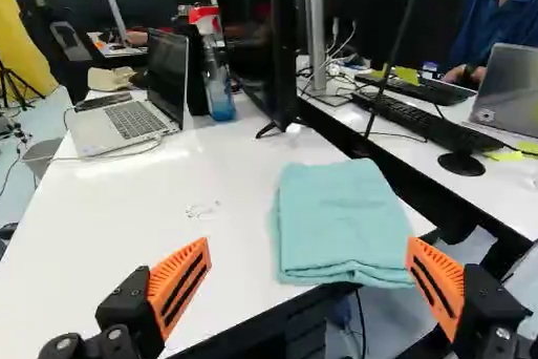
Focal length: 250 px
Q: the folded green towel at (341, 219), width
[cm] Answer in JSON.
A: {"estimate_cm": 21.4}
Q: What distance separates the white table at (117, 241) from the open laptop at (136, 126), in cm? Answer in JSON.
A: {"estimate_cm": 42.3}
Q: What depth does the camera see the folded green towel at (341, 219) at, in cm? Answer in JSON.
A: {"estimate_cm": 38.6}
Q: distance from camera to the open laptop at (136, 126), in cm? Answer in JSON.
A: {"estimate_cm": 66.4}
